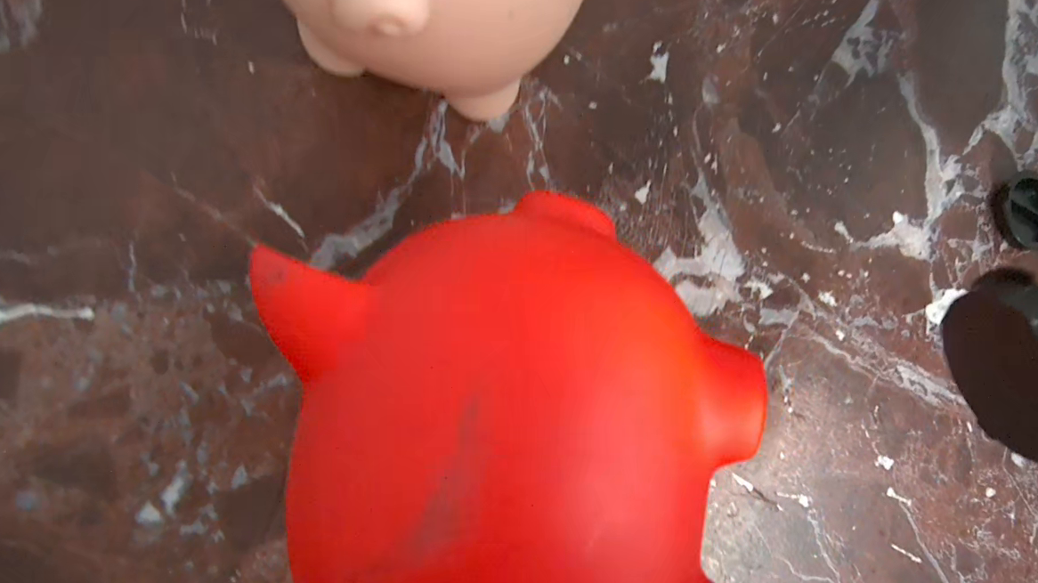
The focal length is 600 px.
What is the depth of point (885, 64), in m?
0.269
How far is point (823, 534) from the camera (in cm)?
23.6
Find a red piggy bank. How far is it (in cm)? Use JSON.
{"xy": [525, 419], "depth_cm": 10.6}
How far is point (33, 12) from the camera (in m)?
0.182
